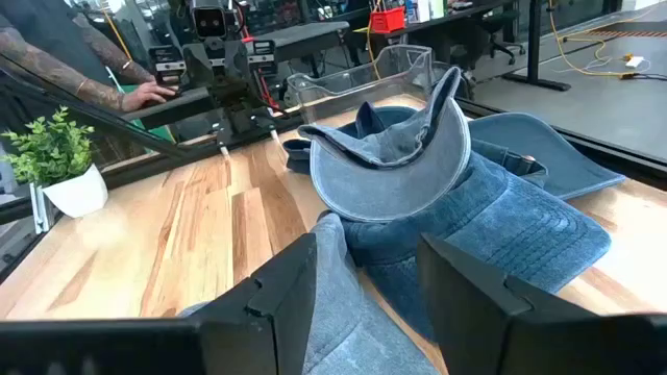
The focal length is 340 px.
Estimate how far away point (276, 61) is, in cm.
55.1
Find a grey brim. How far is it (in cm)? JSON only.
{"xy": [369, 194], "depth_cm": 33.3}
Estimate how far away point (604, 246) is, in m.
0.209
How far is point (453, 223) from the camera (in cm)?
25.0
